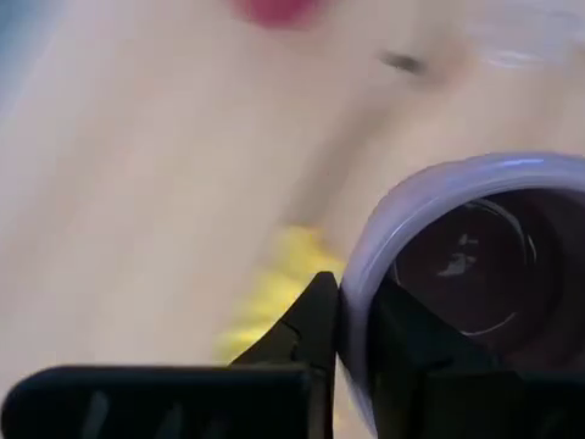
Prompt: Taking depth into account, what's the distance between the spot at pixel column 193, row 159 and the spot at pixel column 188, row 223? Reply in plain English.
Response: approx 6.1cm

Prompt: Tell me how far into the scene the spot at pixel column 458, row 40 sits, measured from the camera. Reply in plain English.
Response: Somewhere near 35.2cm.

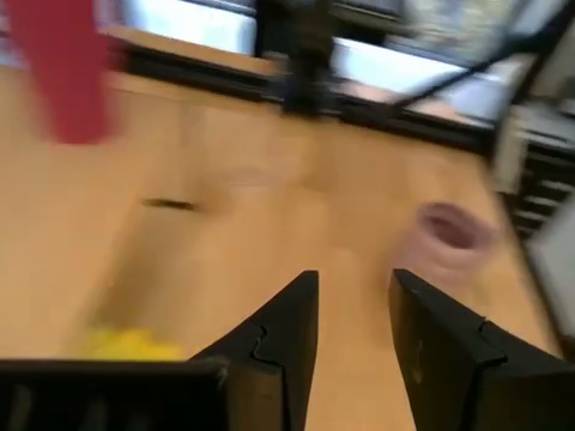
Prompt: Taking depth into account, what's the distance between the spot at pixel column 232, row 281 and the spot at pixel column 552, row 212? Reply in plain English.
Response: approx 71.4cm

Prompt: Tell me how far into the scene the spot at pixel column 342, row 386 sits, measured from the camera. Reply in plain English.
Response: Somewhere near 37.1cm.

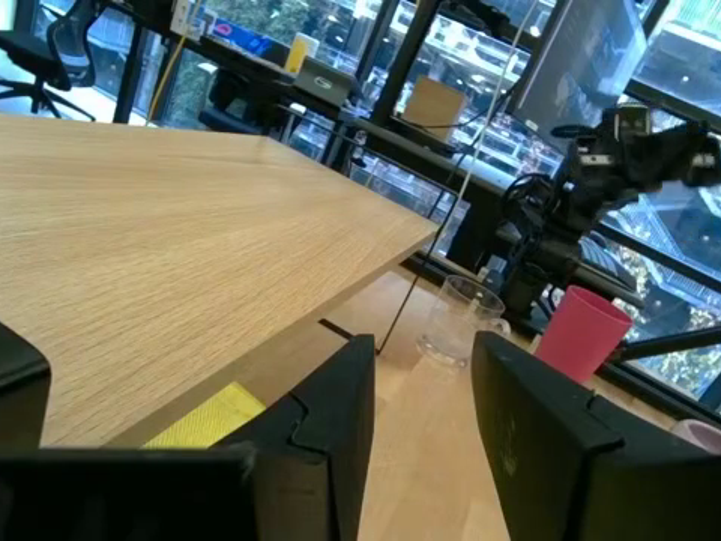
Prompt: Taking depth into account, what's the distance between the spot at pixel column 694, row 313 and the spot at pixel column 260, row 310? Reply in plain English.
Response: approx 263.2cm

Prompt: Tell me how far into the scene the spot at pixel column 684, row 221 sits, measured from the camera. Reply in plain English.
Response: Somewhere near 235.8cm.

